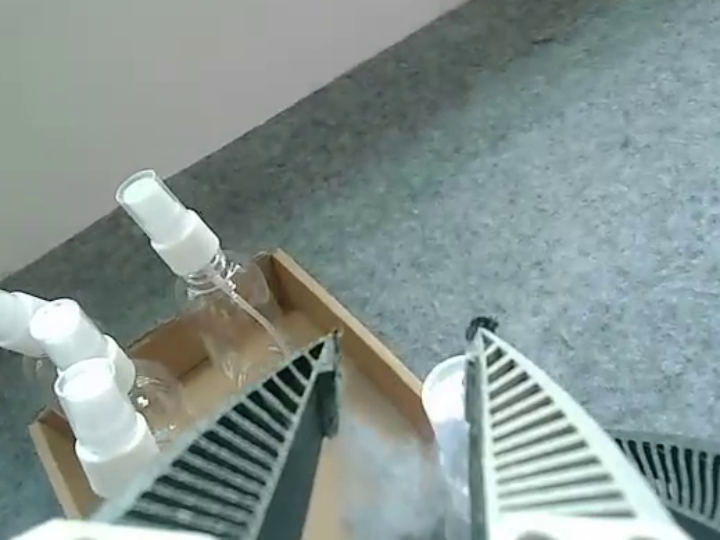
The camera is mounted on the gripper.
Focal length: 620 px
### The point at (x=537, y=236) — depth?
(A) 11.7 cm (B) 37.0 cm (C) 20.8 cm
(B)

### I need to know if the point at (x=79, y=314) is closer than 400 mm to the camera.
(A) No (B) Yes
(B)

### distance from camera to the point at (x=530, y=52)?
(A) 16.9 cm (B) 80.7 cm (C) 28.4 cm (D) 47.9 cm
(D)

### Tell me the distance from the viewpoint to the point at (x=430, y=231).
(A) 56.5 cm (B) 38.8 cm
(B)

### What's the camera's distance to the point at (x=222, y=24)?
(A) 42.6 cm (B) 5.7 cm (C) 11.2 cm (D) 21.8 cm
(A)

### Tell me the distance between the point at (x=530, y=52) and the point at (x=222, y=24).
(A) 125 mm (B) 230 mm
(B)

